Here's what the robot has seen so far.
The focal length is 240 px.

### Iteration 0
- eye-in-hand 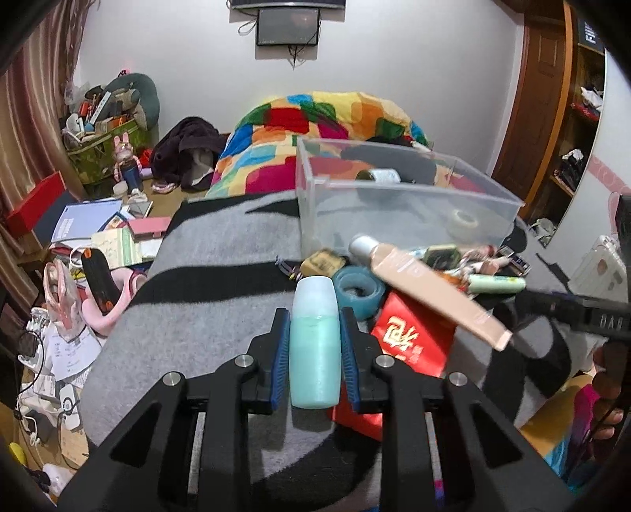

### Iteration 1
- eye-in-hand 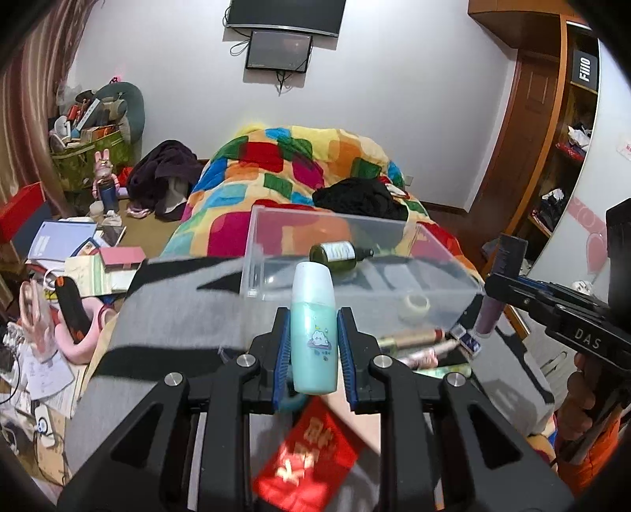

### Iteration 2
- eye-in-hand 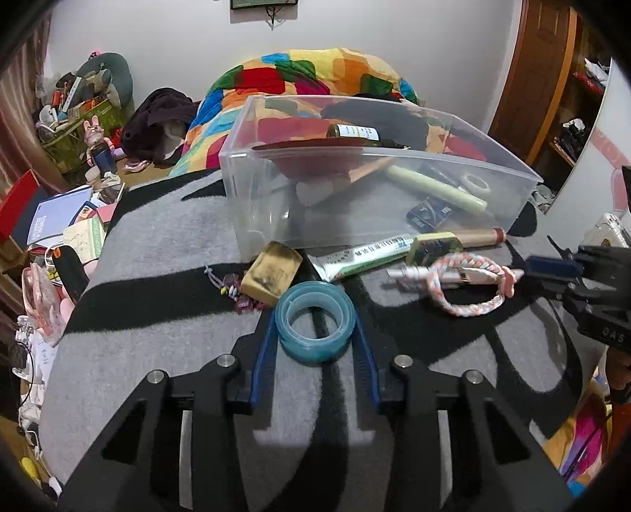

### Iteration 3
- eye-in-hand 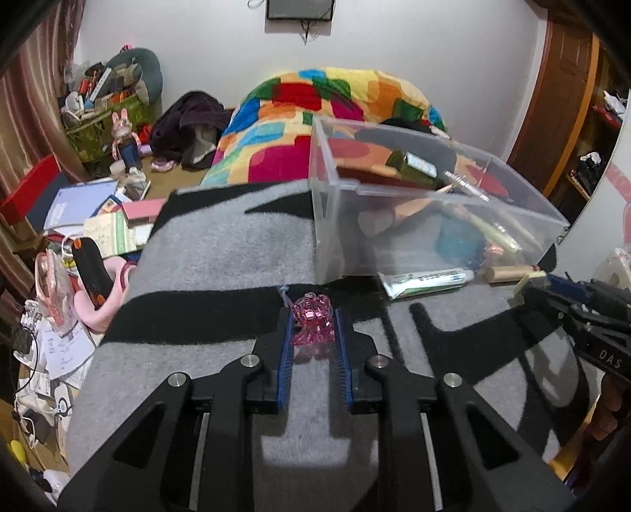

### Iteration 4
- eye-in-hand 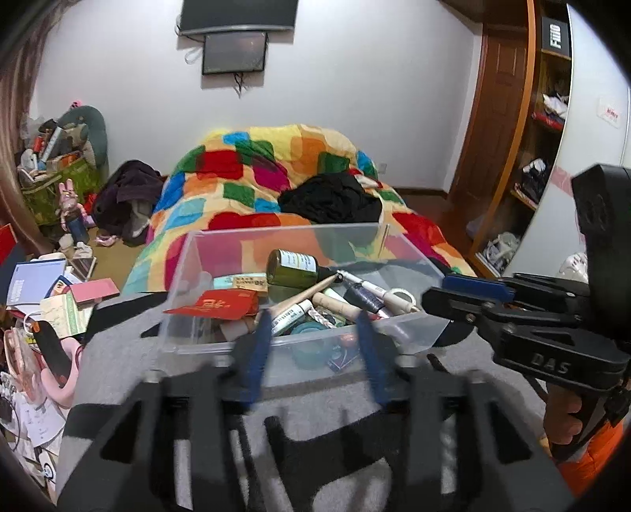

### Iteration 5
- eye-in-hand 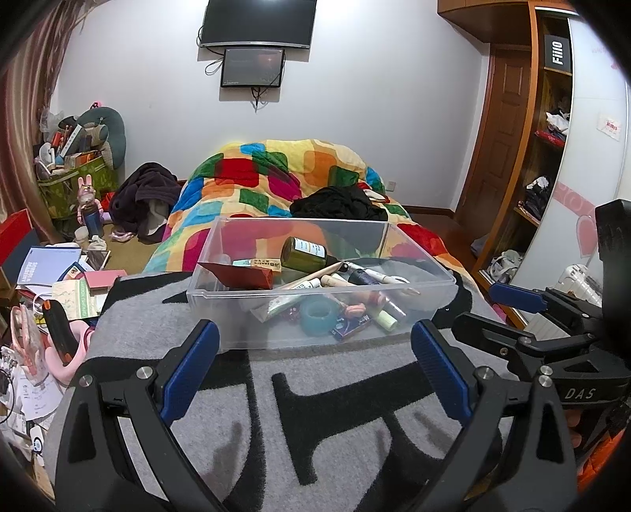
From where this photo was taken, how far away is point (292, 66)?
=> The camera's distance to point (292, 66) comes out to 128.1 centimeters.
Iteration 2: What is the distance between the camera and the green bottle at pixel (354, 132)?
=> Relative to the camera, the green bottle at pixel (354, 132) sits at a depth of 21.7 centimeters.
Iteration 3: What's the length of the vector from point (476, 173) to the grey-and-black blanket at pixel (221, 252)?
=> Taking depth into account, point (476, 173) and the grey-and-black blanket at pixel (221, 252) are 33.4 centimeters apart.
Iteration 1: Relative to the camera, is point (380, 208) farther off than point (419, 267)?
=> Yes.
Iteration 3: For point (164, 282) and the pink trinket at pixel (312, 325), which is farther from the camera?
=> Of point (164, 282) and the pink trinket at pixel (312, 325), the one sitting further away is point (164, 282).
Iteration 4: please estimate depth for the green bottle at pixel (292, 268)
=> The green bottle at pixel (292, 268) is at a depth of 26.2 centimeters.
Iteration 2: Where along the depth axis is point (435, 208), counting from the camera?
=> The distance between the lens and point (435, 208) is 15.1 centimeters.
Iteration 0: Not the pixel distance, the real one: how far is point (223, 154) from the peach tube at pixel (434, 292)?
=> Straight-line distance, point (223, 154) to the peach tube at pixel (434, 292): 79.0 centimeters.
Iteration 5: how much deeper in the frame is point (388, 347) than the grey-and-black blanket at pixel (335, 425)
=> Measured from the camera, point (388, 347) sits behind the grey-and-black blanket at pixel (335, 425) by 7.8 centimeters.
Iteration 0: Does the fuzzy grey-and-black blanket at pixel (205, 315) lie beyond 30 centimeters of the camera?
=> No.
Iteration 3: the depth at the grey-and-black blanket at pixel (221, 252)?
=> By my estimate, the grey-and-black blanket at pixel (221, 252) is 17.2 centimeters from the camera.
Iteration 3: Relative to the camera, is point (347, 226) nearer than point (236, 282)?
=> Yes.
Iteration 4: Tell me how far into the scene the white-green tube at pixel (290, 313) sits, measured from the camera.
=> The distance from the camera to the white-green tube at pixel (290, 313) is 22.9 centimeters.
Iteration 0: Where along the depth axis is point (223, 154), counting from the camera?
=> Measured from the camera, point (223, 154) is 72.8 centimeters away.
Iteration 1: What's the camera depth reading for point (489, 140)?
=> The distance between the lens and point (489, 140) is 177.2 centimeters.
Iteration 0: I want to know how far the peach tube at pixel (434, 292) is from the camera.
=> The z-distance from the camera to the peach tube at pixel (434, 292) is 14.2 centimeters.
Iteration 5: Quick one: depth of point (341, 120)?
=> Point (341, 120) appears at a camera distance of 160.9 centimeters.
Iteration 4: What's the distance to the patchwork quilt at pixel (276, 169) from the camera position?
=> Looking through the camera, the patchwork quilt at pixel (276, 169) is about 80.0 centimeters away.
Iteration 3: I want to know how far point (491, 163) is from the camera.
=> The photo places point (491, 163) at a depth of 25.4 centimeters.
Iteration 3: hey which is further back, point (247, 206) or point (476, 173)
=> From the camera's viewpoint, the farther of point (247, 206) and point (476, 173) is point (476, 173).
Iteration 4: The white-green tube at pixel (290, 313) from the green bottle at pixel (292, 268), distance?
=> The distance from the white-green tube at pixel (290, 313) to the green bottle at pixel (292, 268) is 5.4 centimeters.
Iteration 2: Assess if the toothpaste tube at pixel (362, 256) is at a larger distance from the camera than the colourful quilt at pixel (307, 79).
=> No.
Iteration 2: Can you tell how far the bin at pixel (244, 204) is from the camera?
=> Measured from the camera, the bin at pixel (244, 204) is 12.2 centimeters away.
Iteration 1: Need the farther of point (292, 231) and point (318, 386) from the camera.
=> Of point (292, 231) and point (318, 386), the one sitting further away is point (292, 231).
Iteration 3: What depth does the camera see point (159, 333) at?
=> The z-distance from the camera to point (159, 333) is 11.9 centimeters.
